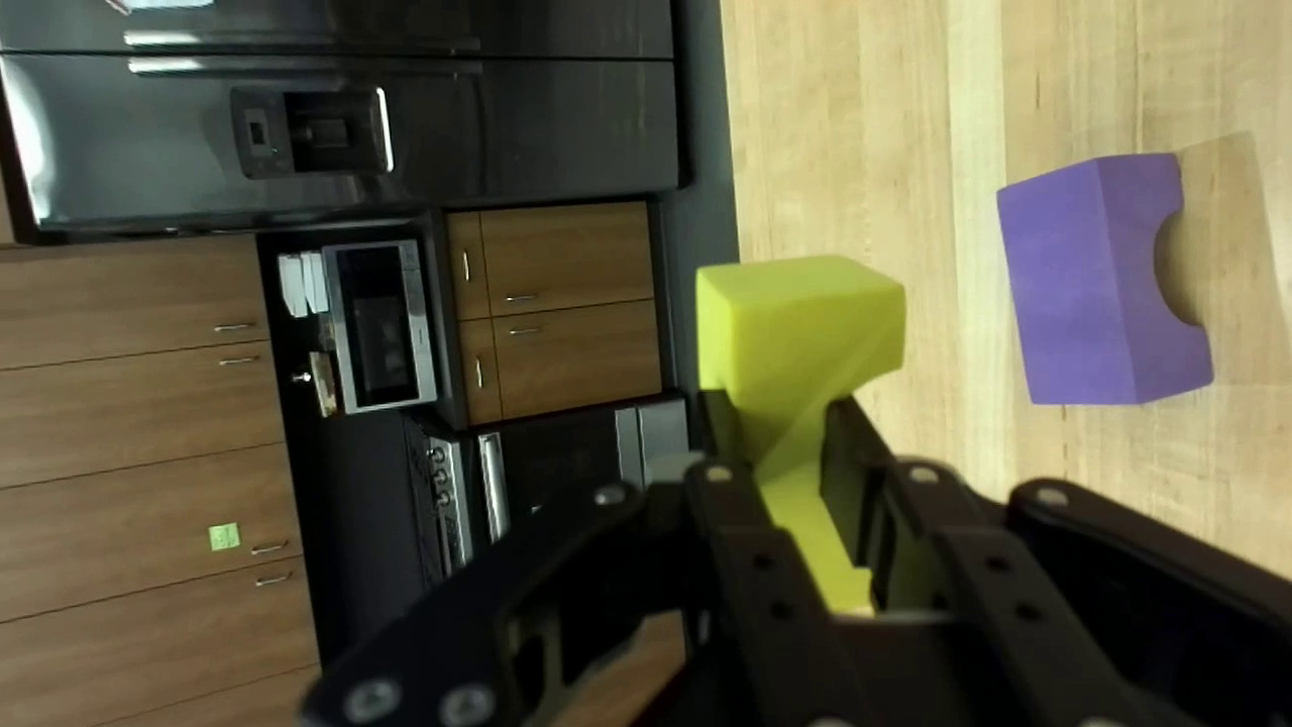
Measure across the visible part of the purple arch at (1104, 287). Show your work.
Actual size ≈ 7.6 cm
Edge pixels: (1084, 162), (1124, 404)
Apparent size = sqrt((1124 - 1084)^2 + (404 - 162)^2) = 245 px
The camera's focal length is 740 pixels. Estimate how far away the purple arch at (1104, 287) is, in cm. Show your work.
Depth = focal length * actual size / apparent size = 740 * 7.6 / 245 = 23.0 cm
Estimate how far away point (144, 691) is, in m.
2.376
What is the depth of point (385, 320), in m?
2.551
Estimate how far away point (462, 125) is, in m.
2.212
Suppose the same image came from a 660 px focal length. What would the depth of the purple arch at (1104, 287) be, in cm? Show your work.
Depth = focal length * actual size / apparent size = 660 * 7.6 / 245 = 20.5 cm
